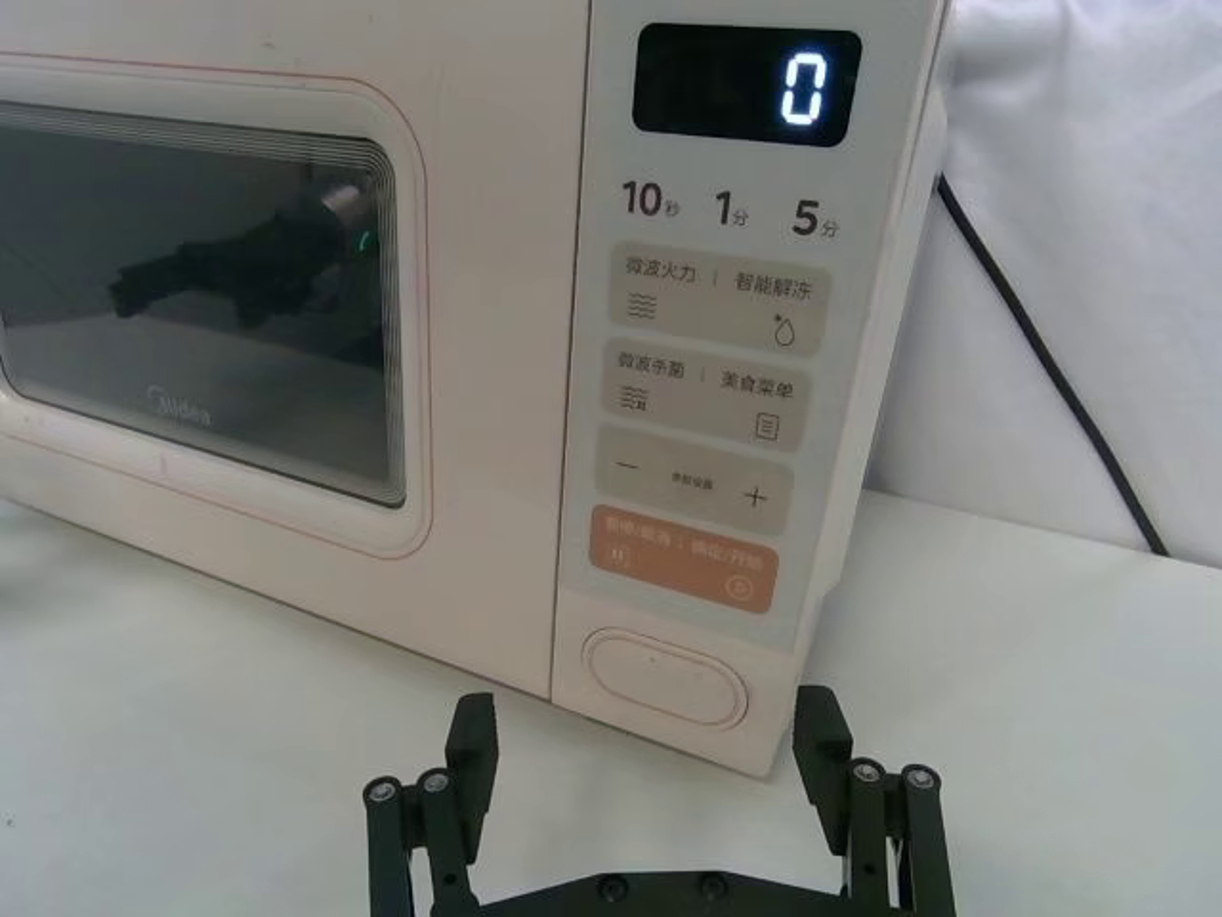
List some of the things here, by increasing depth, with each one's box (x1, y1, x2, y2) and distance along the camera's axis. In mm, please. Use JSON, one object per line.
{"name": "white microwave oven", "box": [0, 0, 945, 774], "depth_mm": 225}
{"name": "white curtain", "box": [871, 0, 1222, 565], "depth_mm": 394}
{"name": "black power cord", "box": [938, 176, 1170, 556], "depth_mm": 446}

